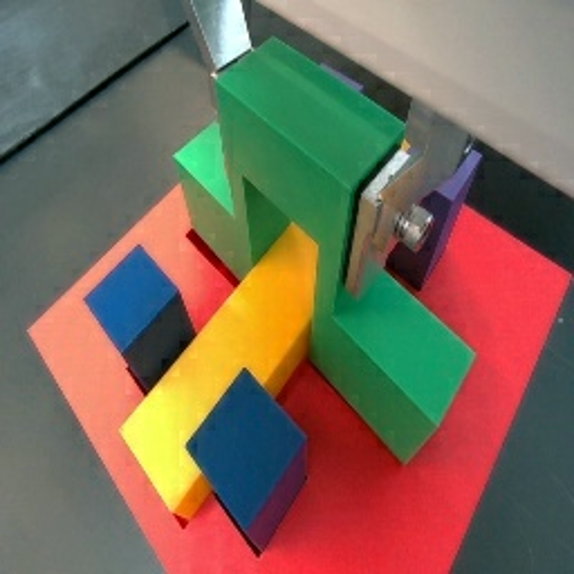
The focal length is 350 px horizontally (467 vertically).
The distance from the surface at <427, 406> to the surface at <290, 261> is 0.09 m.
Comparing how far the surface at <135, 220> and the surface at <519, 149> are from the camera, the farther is the surface at <135, 220>.
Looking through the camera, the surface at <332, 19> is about 0.08 m away.
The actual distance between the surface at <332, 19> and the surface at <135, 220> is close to 0.27 m.
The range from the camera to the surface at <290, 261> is 0.18 m.
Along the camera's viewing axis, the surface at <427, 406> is 0.13 m out.
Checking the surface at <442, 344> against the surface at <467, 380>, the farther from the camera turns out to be the surface at <467, 380>.
